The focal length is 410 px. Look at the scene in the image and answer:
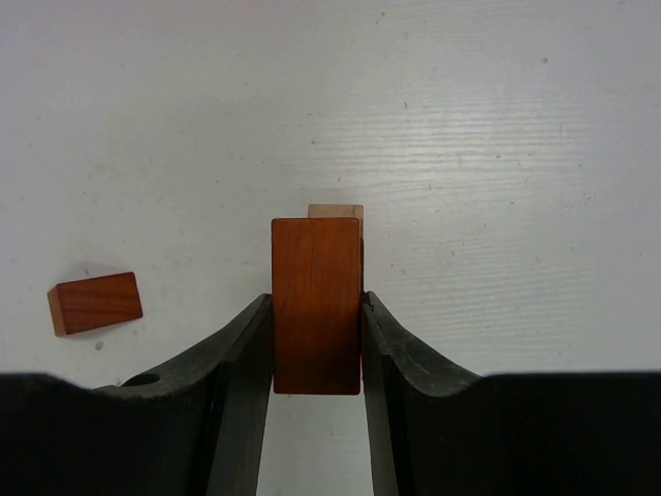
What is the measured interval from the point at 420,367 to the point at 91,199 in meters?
0.250

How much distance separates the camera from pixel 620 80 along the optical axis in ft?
0.788

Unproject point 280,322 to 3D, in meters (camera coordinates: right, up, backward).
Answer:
(-0.018, -0.024, -0.139)

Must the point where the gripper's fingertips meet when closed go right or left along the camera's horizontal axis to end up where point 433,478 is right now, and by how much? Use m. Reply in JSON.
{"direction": "right", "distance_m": 0.018}

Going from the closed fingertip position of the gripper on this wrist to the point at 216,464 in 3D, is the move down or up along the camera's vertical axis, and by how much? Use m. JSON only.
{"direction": "down", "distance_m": 0.020}

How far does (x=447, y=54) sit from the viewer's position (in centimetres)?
24.6

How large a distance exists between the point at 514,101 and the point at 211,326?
22.8 centimetres

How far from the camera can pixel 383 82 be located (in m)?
0.248

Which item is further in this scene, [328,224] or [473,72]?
[473,72]

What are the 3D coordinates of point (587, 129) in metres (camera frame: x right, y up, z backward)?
(0.151, 0.072, -0.240)

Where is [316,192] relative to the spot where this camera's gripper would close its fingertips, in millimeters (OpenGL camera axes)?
(-5, 54, -99)

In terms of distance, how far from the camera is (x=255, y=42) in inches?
9.96

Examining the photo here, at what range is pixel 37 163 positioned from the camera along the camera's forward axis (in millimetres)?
258

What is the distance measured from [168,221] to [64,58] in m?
0.128

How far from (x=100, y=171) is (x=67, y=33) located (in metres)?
0.093

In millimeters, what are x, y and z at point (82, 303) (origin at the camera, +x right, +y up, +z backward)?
(-143, -30, -231)

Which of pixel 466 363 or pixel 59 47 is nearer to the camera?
pixel 466 363

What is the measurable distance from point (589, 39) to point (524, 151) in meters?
0.078

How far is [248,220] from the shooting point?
0.250m

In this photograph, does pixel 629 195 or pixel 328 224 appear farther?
pixel 629 195

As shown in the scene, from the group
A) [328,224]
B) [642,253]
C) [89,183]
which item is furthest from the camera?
[89,183]

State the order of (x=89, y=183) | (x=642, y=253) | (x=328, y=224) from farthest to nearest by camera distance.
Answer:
(x=89, y=183)
(x=642, y=253)
(x=328, y=224)

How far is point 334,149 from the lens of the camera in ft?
0.814

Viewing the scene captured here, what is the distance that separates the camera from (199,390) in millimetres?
69

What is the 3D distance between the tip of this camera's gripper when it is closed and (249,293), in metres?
0.109

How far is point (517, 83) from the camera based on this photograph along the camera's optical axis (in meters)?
0.243

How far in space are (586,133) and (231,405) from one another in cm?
25.3
